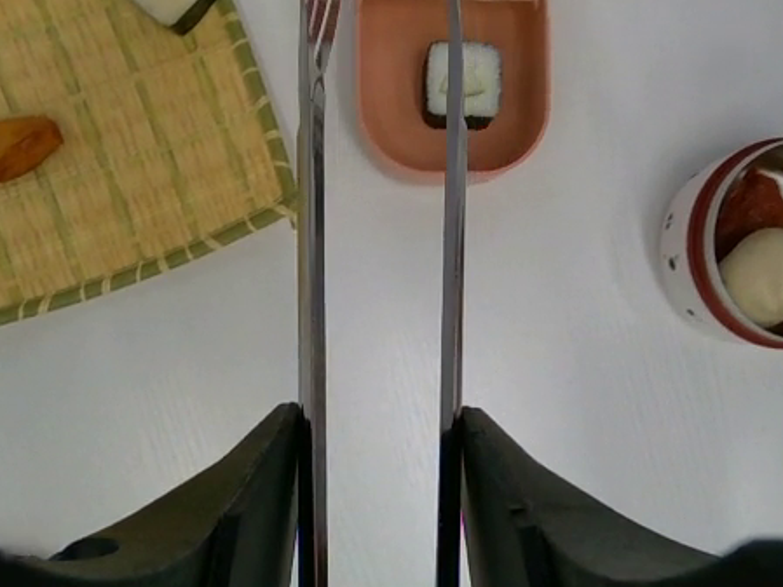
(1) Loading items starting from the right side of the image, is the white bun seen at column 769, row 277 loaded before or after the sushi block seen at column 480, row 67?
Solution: before
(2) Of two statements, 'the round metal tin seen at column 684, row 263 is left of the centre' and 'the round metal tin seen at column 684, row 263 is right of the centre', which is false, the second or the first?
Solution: the first
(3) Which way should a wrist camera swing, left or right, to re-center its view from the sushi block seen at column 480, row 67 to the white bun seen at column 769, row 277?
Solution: right
